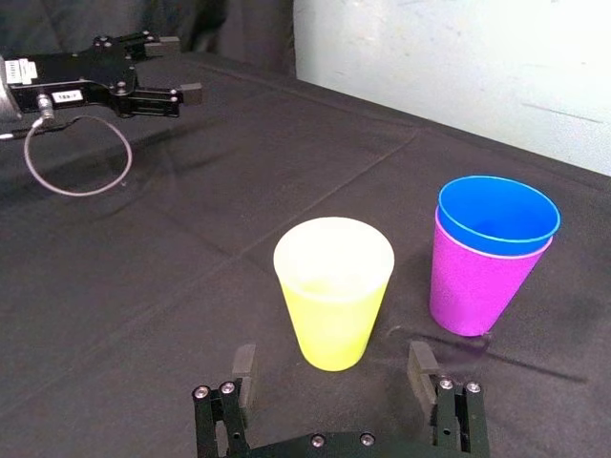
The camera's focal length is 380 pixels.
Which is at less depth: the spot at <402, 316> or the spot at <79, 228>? the spot at <402, 316>
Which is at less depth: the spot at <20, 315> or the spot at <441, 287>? the spot at <441, 287>
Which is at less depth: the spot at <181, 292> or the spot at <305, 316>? the spot at <305, 316>
